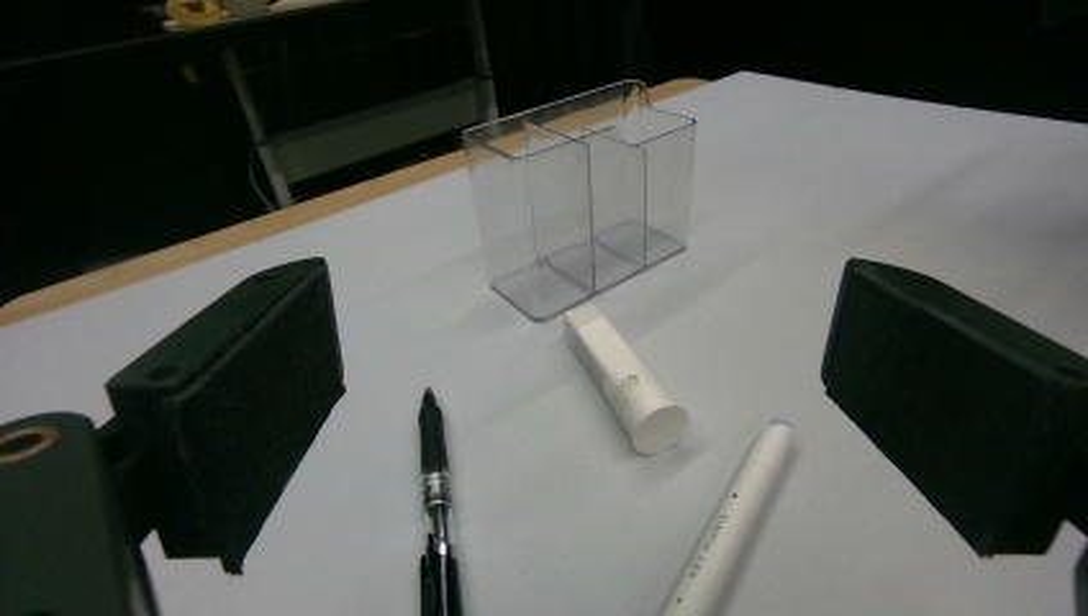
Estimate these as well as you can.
Query: For a loop over y counting down from height-1 in top-left-origin pixel coordinates, which is reached first, the white tube at pixel (650,417) or the black pen at pixel (440,589)?
A. the white tube
B. the black pen
Result: B
Query: Tearing strips off a print of this image starting at its bottom, which of the black pen at pixel (440,589) or the white tube at pixel (650,417) is torn away first?
A. the black pen
B. the white tube
Result: A
Query: After img = np.flipud(img), which side of the black pen at pixel (440,589) is the long white marker at pixel (709,571) on, right or left?
A. left
B. right
Result: B
Query: If some code reports x(the white tube at pixel (650,417)) > x(the black pen at pixel (440,589)) for this photo, which way across the image, left or right, does its x-axis run?
A. left
B. right
Result: B
Query: If the camera rolled a half turn around its lens axis, which side of the image would the long white marker at pixel (709,571) be on, right or left?
A. right
B. left
Result: B
